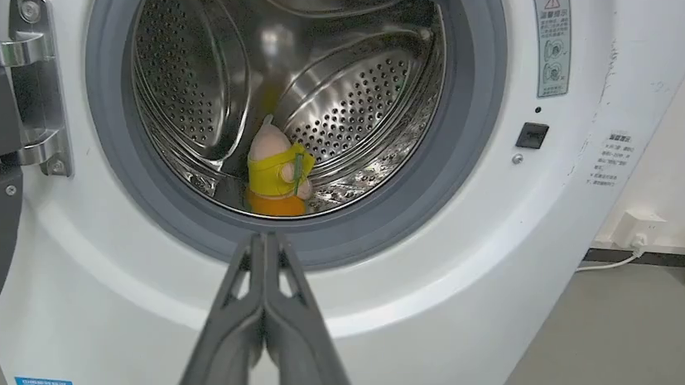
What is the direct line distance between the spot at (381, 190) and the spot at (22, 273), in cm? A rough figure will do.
38
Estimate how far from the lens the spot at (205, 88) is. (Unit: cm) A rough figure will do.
68
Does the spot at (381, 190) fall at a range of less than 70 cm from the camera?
Yes
